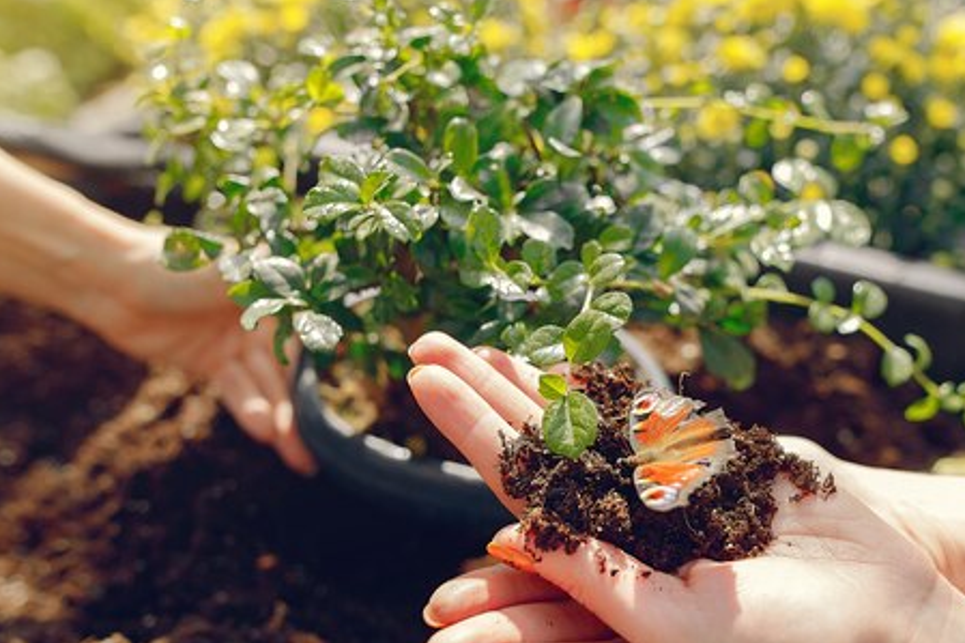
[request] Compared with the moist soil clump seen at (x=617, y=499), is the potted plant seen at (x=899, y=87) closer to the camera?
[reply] No
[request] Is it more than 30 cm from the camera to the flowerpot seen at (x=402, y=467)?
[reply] Yes
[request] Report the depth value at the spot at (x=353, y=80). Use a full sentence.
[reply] In camera coordinates, the spot at (x=353, y=80) has a depth of 51.3 cm.
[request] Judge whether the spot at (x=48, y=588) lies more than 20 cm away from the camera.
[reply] Yes
